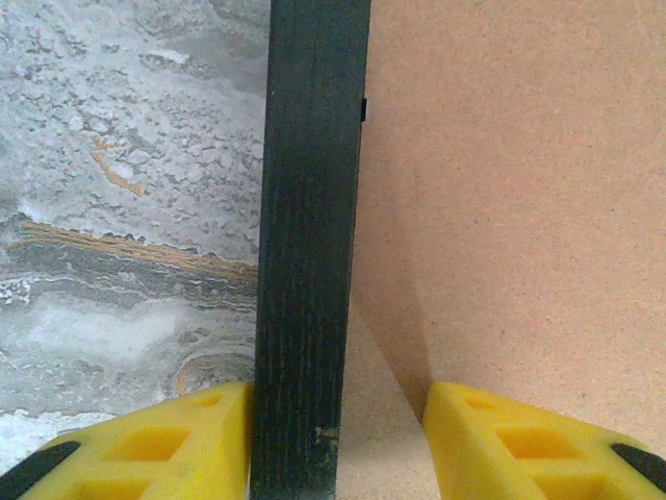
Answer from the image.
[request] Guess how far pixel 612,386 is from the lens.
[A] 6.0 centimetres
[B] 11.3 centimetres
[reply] [B]
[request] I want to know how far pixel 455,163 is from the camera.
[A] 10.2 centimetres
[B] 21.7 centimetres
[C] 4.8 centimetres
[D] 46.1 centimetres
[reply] [A]
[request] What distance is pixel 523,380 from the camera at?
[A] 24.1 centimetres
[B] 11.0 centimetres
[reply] [B]
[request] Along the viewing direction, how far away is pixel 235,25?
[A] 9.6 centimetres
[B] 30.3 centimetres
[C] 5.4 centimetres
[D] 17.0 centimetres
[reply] [A]
